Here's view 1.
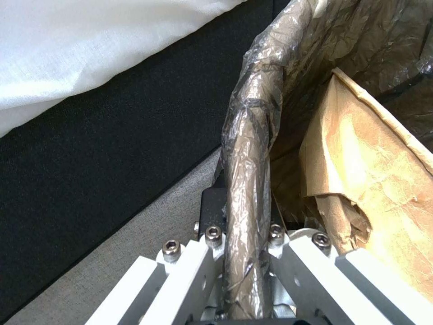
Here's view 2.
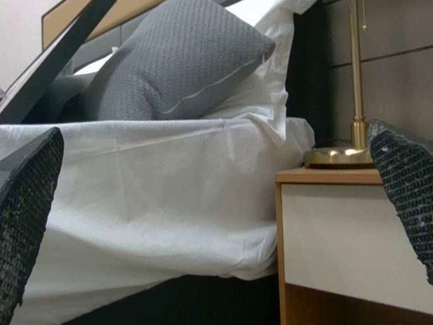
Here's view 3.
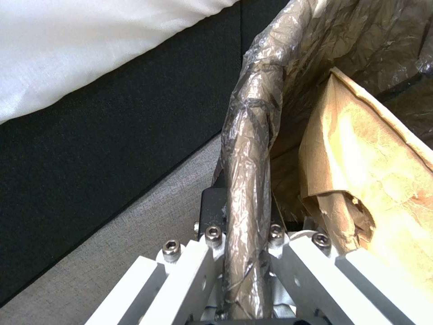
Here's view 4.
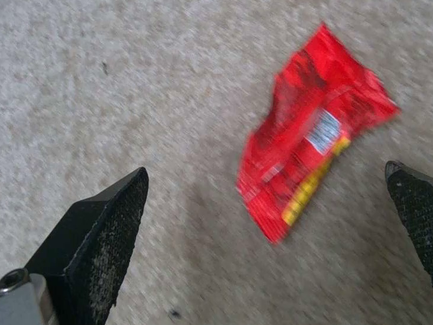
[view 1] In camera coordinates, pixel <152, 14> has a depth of 19.7 centimetres.
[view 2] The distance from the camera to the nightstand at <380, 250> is 58.4 centimetres.
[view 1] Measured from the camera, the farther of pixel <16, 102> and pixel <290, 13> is pixel <16, 102>.
